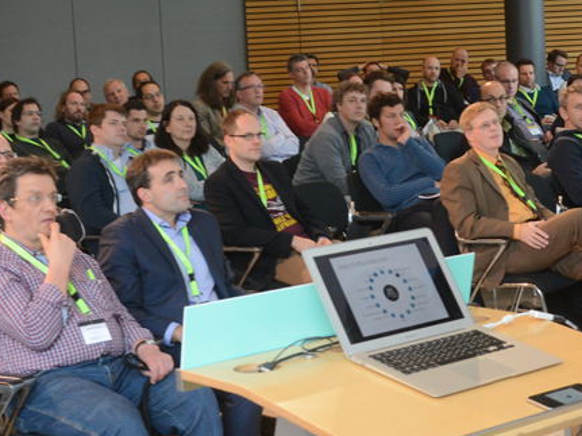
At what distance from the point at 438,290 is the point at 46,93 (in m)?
10.1

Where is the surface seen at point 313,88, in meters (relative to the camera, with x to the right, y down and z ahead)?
(0.21, -1.17, 9.94)

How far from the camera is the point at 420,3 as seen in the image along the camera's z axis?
13.1m

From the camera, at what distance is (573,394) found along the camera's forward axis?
6.32 feet

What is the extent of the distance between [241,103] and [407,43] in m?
4.82

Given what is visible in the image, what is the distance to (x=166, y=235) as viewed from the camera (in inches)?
156

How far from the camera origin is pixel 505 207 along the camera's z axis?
212 inches

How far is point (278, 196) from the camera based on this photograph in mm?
5471

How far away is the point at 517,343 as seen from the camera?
7.35 feet

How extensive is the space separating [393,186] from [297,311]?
403cm

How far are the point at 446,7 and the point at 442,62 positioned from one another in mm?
663

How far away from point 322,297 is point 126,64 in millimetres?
10395

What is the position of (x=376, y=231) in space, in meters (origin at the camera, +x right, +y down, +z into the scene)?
(0.50, 0.08, 6.44)

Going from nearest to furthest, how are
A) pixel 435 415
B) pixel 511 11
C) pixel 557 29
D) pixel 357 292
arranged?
pixel 435 415, pixel 357 292, pixel 511 11, pixel 557 29

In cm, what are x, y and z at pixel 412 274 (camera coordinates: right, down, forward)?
(26, 12, 237)

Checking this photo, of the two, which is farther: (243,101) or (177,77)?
(177,77)

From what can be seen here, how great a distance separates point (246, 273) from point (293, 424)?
123 inches

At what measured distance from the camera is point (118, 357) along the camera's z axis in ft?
12.1

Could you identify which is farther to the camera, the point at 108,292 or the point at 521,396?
the point at 108,292

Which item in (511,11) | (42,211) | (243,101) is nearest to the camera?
(42,211)

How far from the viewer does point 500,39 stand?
524 inches

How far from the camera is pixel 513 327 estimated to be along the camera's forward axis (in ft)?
7.97

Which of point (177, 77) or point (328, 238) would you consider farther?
point (177, 77)
